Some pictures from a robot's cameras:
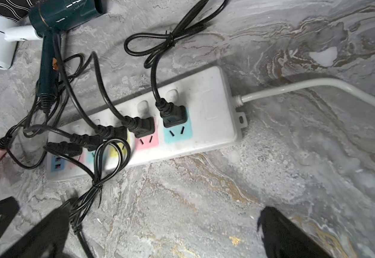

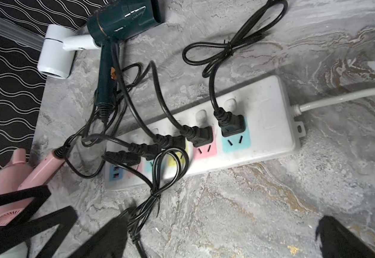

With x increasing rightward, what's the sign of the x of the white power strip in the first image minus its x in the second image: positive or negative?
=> negative
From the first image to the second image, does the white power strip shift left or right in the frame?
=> right
